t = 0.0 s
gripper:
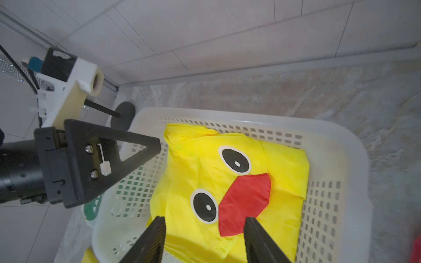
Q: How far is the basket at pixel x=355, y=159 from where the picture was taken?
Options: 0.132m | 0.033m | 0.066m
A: 0.132m
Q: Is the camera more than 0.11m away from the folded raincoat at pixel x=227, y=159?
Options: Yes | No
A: Yes
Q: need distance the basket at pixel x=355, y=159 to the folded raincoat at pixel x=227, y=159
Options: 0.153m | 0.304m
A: 0.153m
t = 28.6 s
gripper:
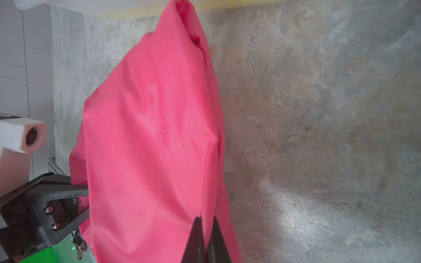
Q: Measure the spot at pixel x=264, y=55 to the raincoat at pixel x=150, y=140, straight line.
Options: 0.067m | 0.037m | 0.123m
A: 0.123m
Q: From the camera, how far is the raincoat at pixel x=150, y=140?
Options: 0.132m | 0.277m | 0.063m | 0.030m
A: 0.132m
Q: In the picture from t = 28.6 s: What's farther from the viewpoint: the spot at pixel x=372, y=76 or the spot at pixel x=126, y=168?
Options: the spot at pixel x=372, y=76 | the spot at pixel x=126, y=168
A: the spot at pixel x=126, y=168
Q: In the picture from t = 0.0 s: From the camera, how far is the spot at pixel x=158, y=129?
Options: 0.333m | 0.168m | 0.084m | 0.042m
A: 0.333m
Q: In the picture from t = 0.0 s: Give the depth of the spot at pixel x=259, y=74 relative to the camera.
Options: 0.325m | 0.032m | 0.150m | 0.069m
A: 0.325m
